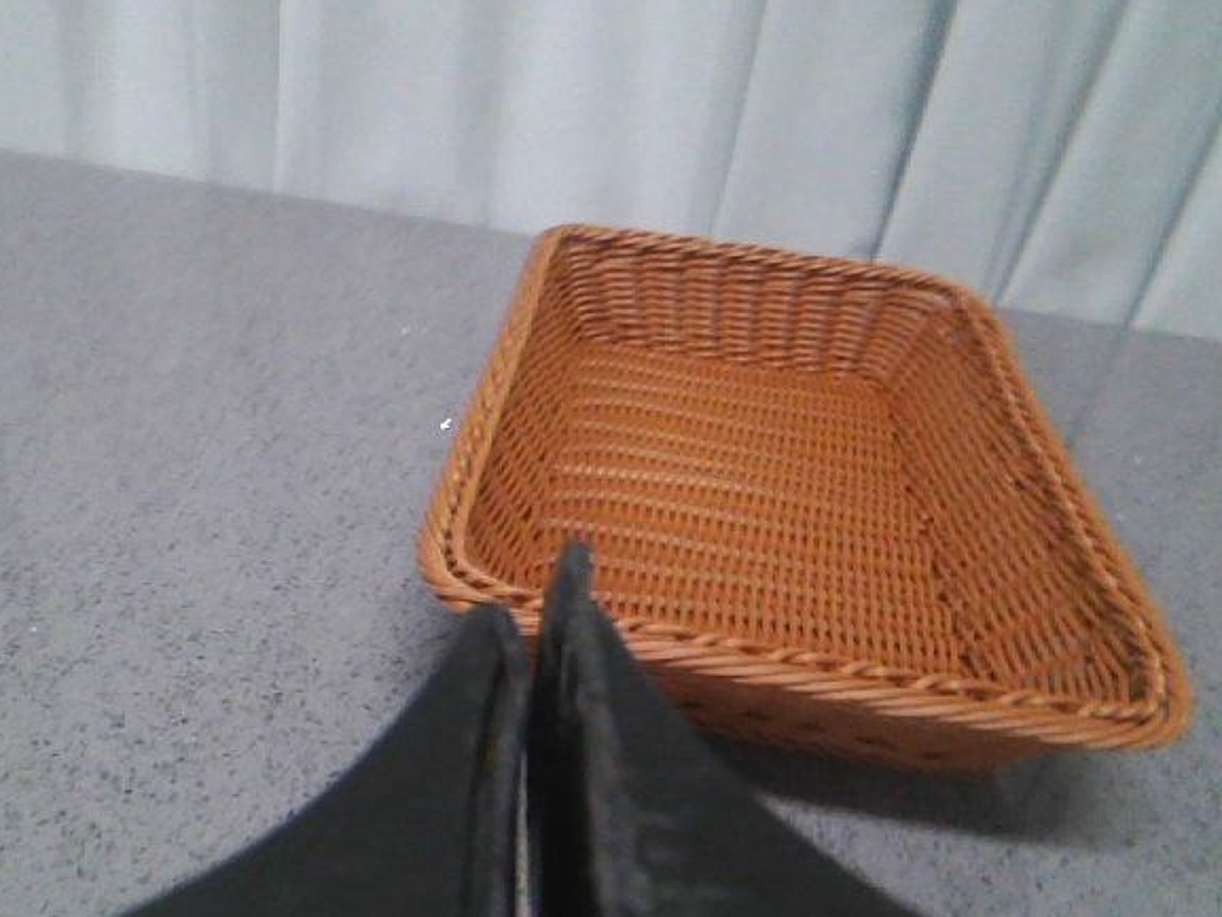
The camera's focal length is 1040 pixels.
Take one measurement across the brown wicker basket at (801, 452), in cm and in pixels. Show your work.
Actual size ≈ 24.0 cm
Opposite edges: (456, 440), (1122, 553)
Size in pixels = √((1122 − 456)² + (553 − 440)²) = 676 px
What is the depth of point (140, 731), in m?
0.337
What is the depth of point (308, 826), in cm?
6.8
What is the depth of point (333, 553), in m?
0.422
